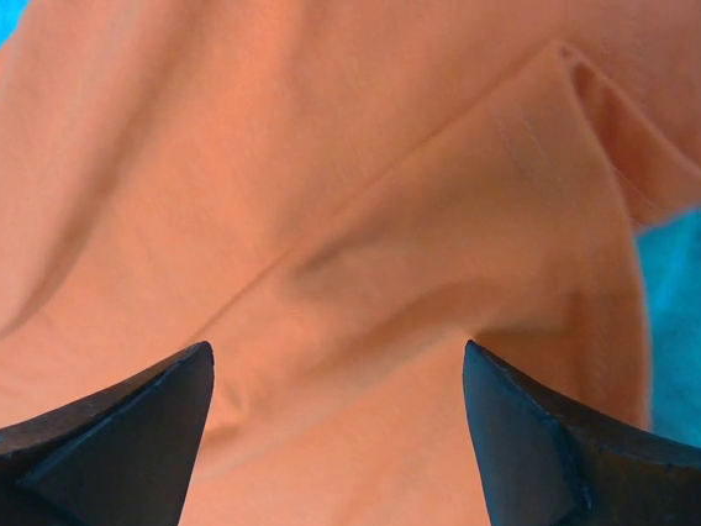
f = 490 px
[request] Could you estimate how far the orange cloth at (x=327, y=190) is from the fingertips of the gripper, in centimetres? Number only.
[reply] 5.2
